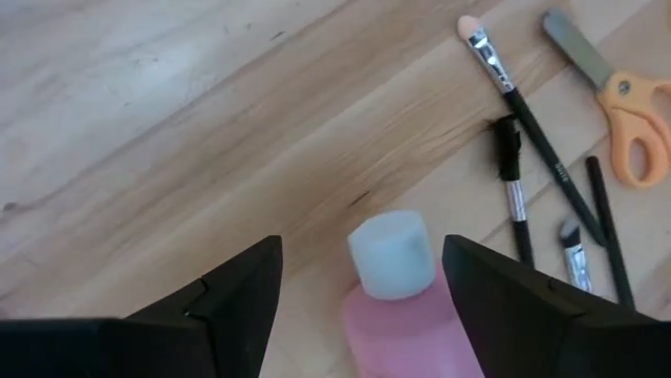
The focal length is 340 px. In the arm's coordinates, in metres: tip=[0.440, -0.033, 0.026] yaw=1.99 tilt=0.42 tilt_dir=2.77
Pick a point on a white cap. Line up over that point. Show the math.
White cap: pixel (390, 248)
Spot straight below the gripper: (361, 247)
Offset right in the image: about 0.008 m
Offset up in the image: about 0.000 m
Image right, in the arm's axes = (cos(yaw), sin(yaw)) = (cos(1.99), sin(1.99)) = (-0.407, 0.913)
Image up, in the arm's axes = (-sin(yaw), cos(yaw)) = (-0.913, -0.407)
Move = offset right * image right + offset up * image up = 0.008 * (-0.407, 0.913) + 0.000 * (-0.913, -0.407) = (-0.003, 0.007) m
Goal = tip + move = (0.440, -0.033) + (-0.003, 0.007) = (0.437, -0.026) m
Length of the move = sqrt((-0.003)^2 + 0.007^2) = 0.008 m
Lined up before the move (within 0.02 m)? 0.008 < 0.02, so yes
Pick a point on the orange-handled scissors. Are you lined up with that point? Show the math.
Orange-handled scissors: pixel (625, 95)
Spot straight below the gripper: (361, 247)
Offset right in the image: about 0.152 m
Offset up in the image: about 0.065 m
Image right, in the arm's axes = (cos(yaw), sin(yaw)) = (cos(1.99), sin(1.99)) = (-0.407, 0.913)
Image up, in the arm's axes = (-sin(yaw), cos(yaw)) = (-0.913, -0.407)
Move = offset right * image right + offset up * image up = 0.152 * (-0.407, 0.913) + 0.065 * (-0.913, -0.407) = (-0.121, 0.112) m
Goal = tip + move = (0.440, -0.033) + (-0.121, 0.112) = (0.319, 0.079) m
Length of the move = sqrt((-0.121)^2 + 0.112^2) = 0.165 m
Lined up (within 0.02 m)? 0.165 >= 0.02, so no
